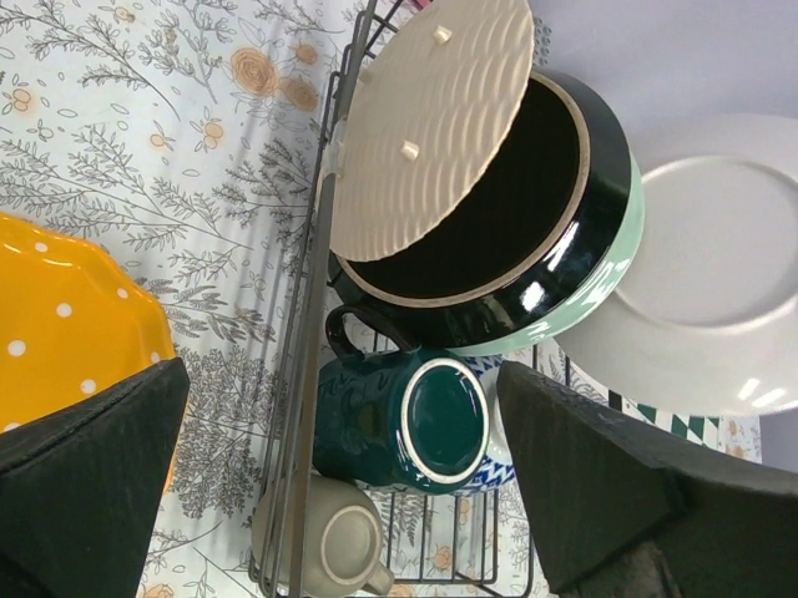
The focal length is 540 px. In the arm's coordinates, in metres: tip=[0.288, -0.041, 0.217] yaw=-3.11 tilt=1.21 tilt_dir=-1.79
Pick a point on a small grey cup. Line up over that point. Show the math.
Small grey cup: at (332, 548)
Spot straight below the gripper: (146, 411)
Error right in the image ≈ 0.082 m
Error up in the image ≈ -0.072 m
Image right, in the arm's axes = (cos(yaw), sin(yaw)) = (cos(-3.11), sin(-3.11)) = (-1.000, -0.032)
Image up, in the arm's axes = (-sin(yaw), cos(yaw)) = (0.032, -1.000)
Move = error right * image right + error up * image up = 0.082 * (-1.000, -0.032) + (-0.072) * (0.032, -1.000) = (-0.084, 0.069) m
New position = tip + move = (0.288, -0.041) + (-0.084, 0.069) = (0.204, 0.028) m
Length of the move = sqrt((-0.084)^2 + 0.069^2) = 0.109 m
Lined up before moving (within 0.02 m)? 0.109 >= 0.02, so no
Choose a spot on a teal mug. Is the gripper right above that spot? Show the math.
Teal mug: at (407, 417)
Spot straight below the gripper: (146, 411)
Error right in the image ≈ 0.107 m
Error up in the image ≈ -0.005 m
Image right, in the arm's axes = (cos(yaw), sin(yaw)) = (cos(-3.11), sin(-3.11)) = (-1.000, -0.032)
Image up, in the arm's axes = (-sin(yaw), cos(yaw)) = (0.032, -1.000)
Move = error right * image right + error up * image up = 0.107 * (-1.000, -0.032) + (-0.005) * (0.032, -1.000) = (-0.107, 0.002) m
New position = tip + move = (0.288, -0.041) + (-0.107, 0.002) = (0.181, -0.039) m
Length of the move = sqrt((-0.107)^2 + 0.002^2) = 0.107 m
Lined up (within 0.02 m)? 0.107 >= 0.02, so no
